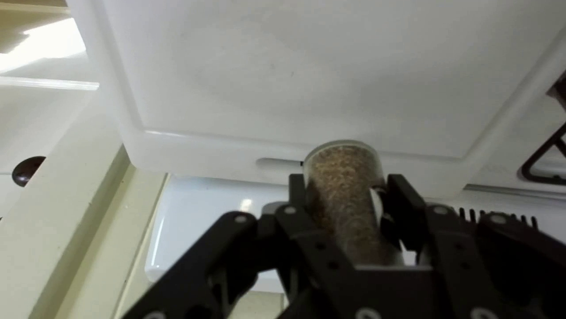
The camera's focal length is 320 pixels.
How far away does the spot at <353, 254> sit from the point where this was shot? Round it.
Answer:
About 13 cm
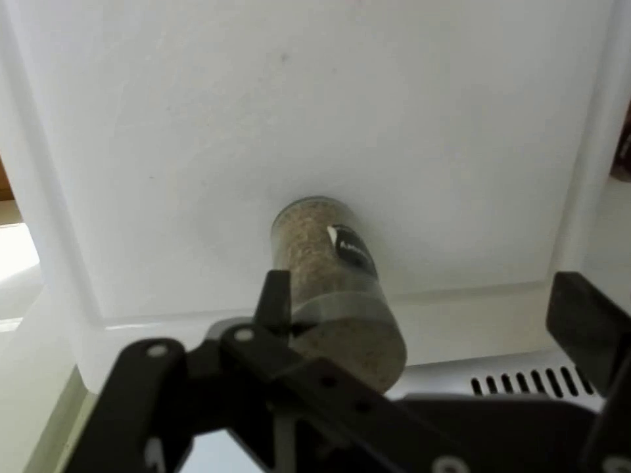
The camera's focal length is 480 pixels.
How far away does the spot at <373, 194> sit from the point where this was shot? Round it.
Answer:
About 23 cm
